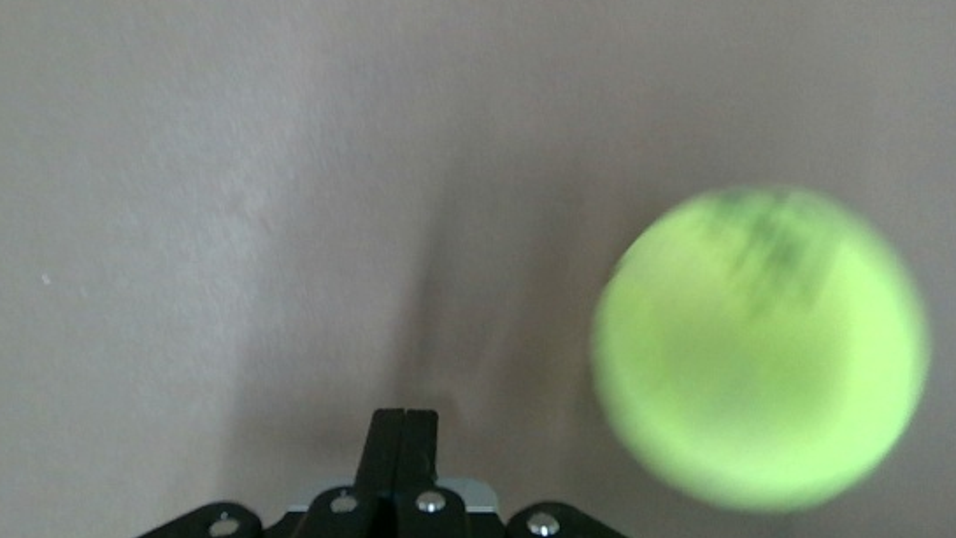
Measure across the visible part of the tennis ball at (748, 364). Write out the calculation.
Actual size ≈ 8.5 cm
Edge pixels: (670, 482), (849, 214)
Size in pixels = √((849 - 670)² + (482 - 214)²) = 322 px
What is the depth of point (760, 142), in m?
0.18
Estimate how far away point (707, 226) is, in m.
0.15
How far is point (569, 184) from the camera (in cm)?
17.5
